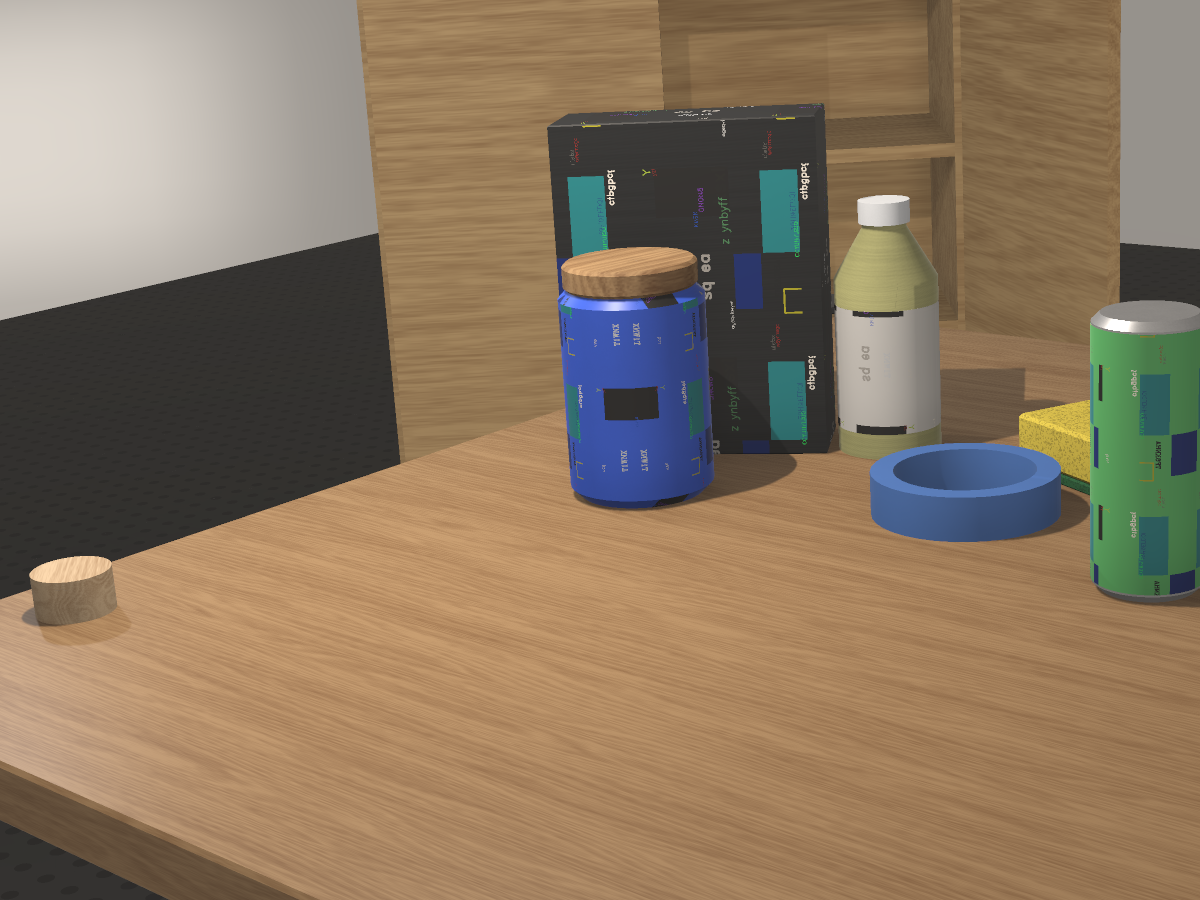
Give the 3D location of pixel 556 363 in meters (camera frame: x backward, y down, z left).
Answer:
(-2.418, -0.101, 0.051)

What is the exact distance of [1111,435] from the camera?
3.121ft

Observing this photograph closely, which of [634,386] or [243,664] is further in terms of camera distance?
[634,386]

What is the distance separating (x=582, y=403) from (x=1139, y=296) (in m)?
4.400

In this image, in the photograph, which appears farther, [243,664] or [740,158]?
[740,158]

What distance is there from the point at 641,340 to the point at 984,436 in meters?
0.249

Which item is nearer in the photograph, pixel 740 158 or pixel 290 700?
pixel 290 700

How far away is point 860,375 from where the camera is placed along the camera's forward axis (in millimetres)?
1209

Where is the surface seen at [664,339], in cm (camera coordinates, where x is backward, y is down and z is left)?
(-112.8, -6.0, -3.5)

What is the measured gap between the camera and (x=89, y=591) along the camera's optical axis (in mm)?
1035

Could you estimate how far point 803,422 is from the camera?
123.3 cm

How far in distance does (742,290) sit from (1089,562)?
291 millimetres

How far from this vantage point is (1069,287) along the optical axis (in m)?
2.137

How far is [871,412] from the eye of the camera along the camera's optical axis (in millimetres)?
1211

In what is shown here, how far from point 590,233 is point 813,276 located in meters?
0.134

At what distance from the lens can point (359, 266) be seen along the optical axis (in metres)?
6.421

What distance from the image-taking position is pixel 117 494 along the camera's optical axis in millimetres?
4180
